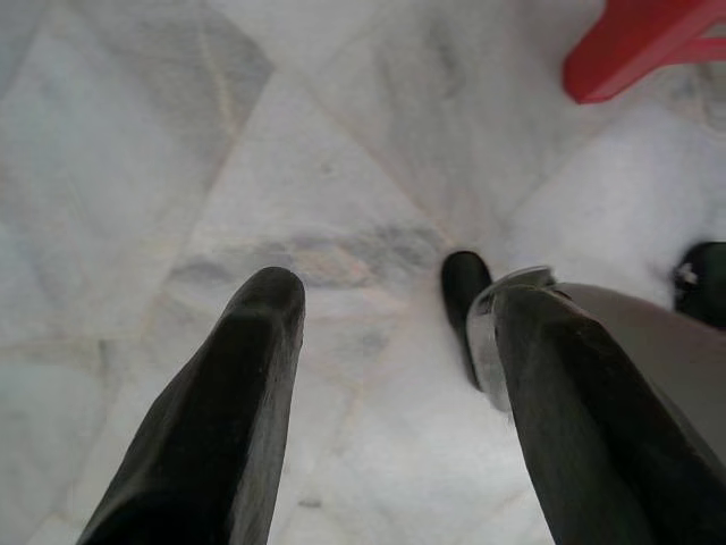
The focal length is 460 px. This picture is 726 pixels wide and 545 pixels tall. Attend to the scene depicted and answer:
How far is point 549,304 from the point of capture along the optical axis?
8.5cm

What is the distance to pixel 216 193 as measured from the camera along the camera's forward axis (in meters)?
0.64

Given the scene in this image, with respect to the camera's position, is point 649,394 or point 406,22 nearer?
point 649,394

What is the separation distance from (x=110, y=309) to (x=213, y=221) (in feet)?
0.67

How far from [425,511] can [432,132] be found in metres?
0.52

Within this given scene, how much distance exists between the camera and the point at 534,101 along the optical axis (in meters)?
0.60

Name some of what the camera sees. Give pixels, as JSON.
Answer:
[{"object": "red stool leg", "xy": [635, 45]}]

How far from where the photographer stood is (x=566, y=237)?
60.9 cm

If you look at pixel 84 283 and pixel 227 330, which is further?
pixel 84 283

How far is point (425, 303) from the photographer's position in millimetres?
628

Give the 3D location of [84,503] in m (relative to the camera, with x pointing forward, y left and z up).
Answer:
(0.703, 0.433, -0.355)

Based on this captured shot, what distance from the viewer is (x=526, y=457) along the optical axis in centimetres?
8.7

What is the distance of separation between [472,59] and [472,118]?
2.97 inches

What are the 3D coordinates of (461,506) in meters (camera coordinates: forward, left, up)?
(0.642, -0.130, -0.329)

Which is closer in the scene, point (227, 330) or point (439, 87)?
point (227, 330)

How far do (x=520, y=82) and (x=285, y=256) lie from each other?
0.39 metres

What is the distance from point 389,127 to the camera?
0.62m

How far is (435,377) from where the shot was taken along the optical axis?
63.2 centimetres
